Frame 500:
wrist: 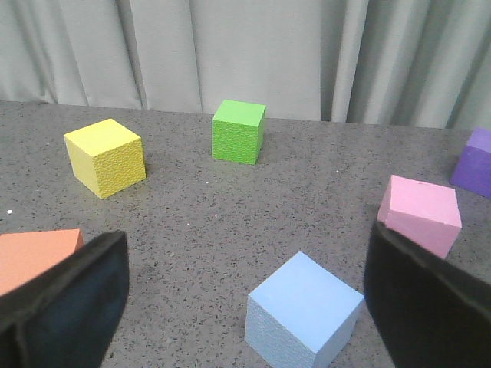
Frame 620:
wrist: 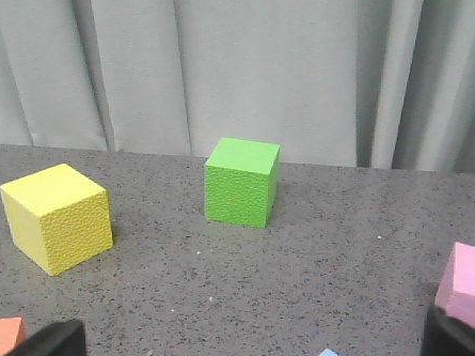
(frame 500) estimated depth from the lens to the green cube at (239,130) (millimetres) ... 478
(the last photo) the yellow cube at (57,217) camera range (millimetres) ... 409
